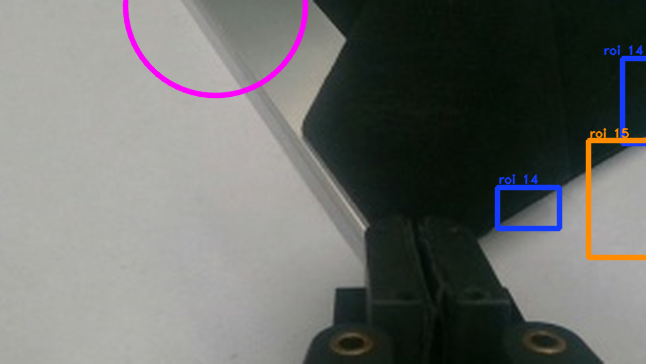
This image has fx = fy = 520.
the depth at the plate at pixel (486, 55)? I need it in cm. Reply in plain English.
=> It's roughly 14.7 centimeters from the lens.
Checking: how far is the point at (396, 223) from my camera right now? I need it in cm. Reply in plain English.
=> Somewhere near 9.9 centimeters.
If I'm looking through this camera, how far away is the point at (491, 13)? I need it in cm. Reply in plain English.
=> Its depth is about 16.2 centimeters.
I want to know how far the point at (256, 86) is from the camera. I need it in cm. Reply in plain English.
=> Somewhere near 14.6 centimeters.
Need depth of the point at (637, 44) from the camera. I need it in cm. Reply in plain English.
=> About 15.3 centimeters from the camera.
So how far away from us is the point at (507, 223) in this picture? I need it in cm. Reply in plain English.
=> It's about 10.9 centimeters away.
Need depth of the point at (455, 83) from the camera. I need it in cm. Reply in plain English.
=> That's 13.8 centimeters.
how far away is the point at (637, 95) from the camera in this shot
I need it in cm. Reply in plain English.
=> About 14.2 centimeters.
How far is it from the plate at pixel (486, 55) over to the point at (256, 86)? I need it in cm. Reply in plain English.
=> They're about 6.6 centimeters apart.
